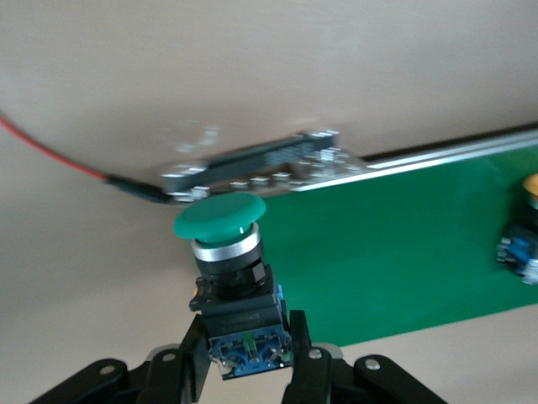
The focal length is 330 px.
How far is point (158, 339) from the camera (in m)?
0.34
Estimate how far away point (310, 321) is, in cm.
25.8
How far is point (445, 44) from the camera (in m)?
0.26
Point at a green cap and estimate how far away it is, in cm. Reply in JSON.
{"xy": [221, 218], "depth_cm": 13.3}
